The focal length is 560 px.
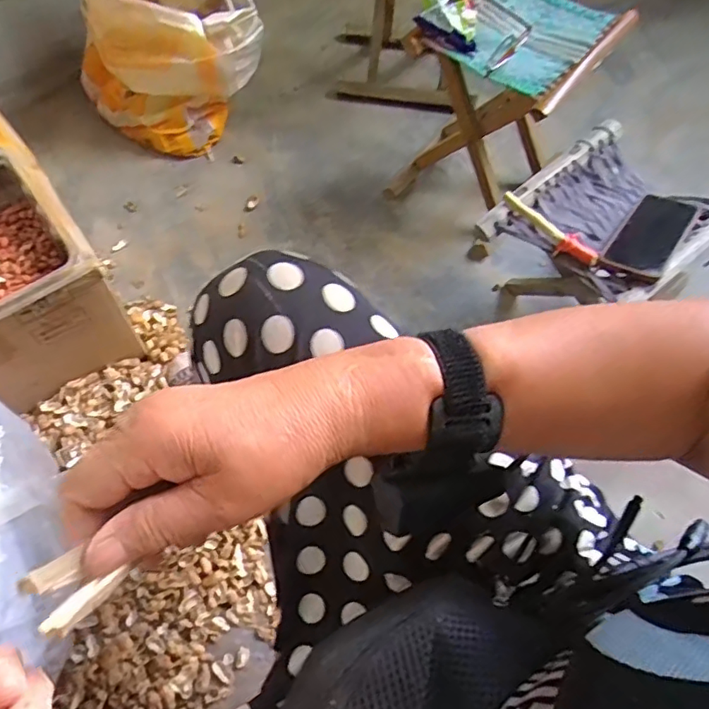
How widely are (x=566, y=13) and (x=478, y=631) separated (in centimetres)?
98.3

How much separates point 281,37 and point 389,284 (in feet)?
2.513

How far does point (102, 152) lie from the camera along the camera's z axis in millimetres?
1175

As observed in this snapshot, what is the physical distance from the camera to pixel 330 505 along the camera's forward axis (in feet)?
1.297

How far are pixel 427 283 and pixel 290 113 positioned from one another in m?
0.487

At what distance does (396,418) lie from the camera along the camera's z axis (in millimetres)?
256

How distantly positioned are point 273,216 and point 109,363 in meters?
0.436

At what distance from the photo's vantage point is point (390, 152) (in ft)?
4.024

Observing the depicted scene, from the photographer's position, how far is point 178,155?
1141 mm

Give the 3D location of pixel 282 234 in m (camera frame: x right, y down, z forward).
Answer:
(-0.140, -0.233, 1.087)

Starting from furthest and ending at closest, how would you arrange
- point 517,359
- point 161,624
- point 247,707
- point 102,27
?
point 102,27
point 161,624
point 247,707
point 517,359

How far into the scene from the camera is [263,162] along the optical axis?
3.771 ft

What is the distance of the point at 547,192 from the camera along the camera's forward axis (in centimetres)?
83.3

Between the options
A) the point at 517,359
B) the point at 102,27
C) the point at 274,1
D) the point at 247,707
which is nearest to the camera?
the point at 517,359

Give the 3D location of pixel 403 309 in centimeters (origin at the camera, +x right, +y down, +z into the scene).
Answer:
(9.1, -8.5, 104.9)

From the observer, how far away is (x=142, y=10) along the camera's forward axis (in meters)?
0.955

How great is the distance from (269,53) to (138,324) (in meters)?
0.840

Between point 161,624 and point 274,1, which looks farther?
point 274,1

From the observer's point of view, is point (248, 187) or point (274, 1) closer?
point (248, 187)

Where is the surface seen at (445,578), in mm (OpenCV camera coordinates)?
(57, 139, 349)

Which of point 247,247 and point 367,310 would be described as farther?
point 247,247

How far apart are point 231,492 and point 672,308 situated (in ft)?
0.745

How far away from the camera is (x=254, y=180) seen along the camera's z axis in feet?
3.714
